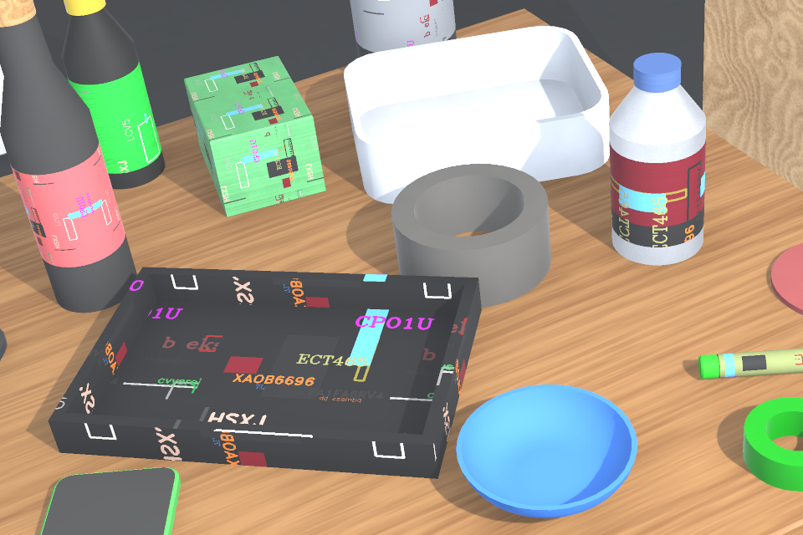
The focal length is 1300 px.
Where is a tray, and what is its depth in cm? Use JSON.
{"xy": [277, 371], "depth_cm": 83.9}
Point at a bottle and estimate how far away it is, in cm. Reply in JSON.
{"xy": [60, 170], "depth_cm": 85.6}
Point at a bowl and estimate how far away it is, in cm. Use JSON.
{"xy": [547, 450], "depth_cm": 75.1}
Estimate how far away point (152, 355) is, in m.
0.868
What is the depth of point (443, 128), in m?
1.070
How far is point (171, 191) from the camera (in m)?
1.044
